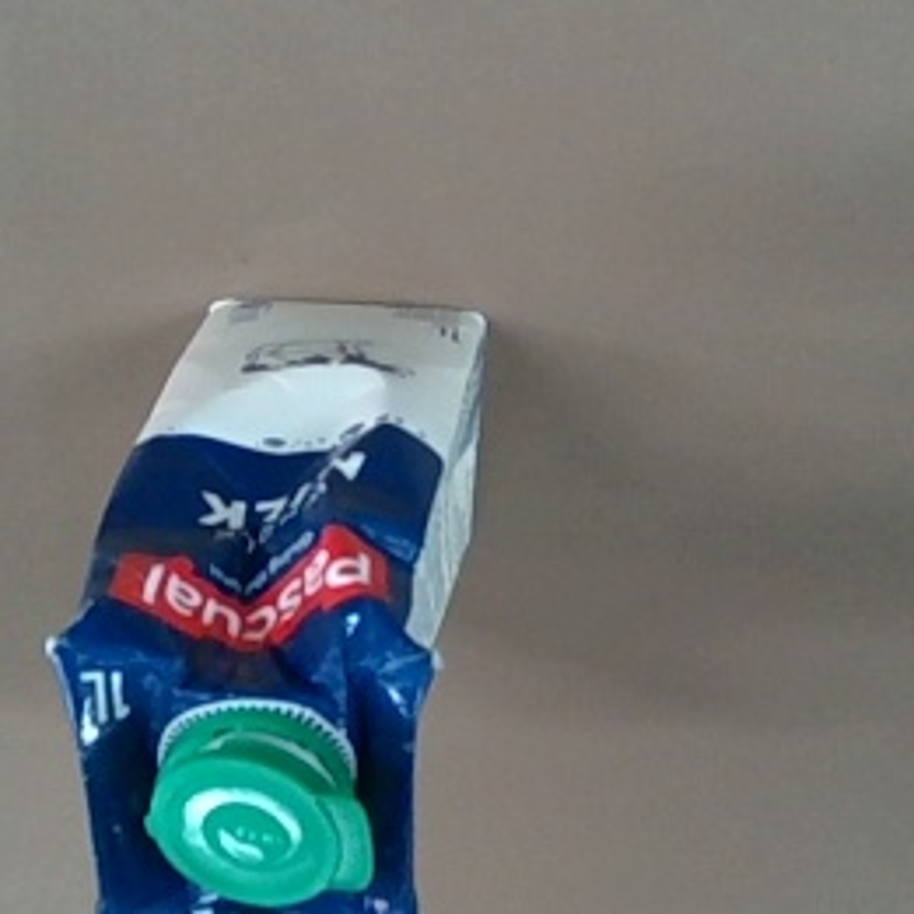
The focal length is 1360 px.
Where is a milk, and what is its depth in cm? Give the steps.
Location: (264, 751)
Endpoints: (56, 661), (426, 691)
Size in the image = √((426 - 56)² + (691 - 661)²) = 371 px
True size ≈ 5.6 cm
Distance = focal length · true size / size in the image = 1360 · 5.6 / 371 = 20.5 cm
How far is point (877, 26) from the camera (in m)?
0.332
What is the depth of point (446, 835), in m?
0.445
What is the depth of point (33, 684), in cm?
42.5
